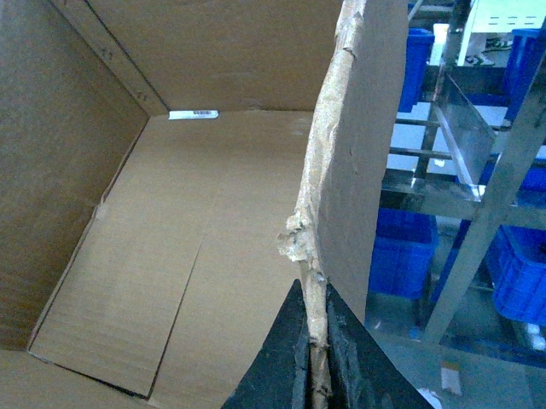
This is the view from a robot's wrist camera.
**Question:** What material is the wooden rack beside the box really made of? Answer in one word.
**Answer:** Metal

**Question:** In this picture, how far from the camera is the shiny metal-frame shelf at 486,196?
**Answer:** About 45.4 cm

**Question:** Please give distance of the spot at 214,307 from the point at 194,113.
**Answer:** About 24.2 cm

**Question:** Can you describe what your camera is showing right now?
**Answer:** I'm looking down over the rough upper edge of a brown cardboard box, with its empty-looking interior on the left. On the right, outside the box, there is a rack holding blue bins above a grey floor. Part of my dark gripper is visible at the bottom of the view.

**Question:** Compared with the point at 194,113, is the spot at 14,334 closer to the camera? Write 1 for yes and 0 for no.
**Answer:** 1

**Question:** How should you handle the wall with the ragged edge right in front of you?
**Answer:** Move slowly and avoid pressing or snagging on the torn edge, since it could rip or bend further.

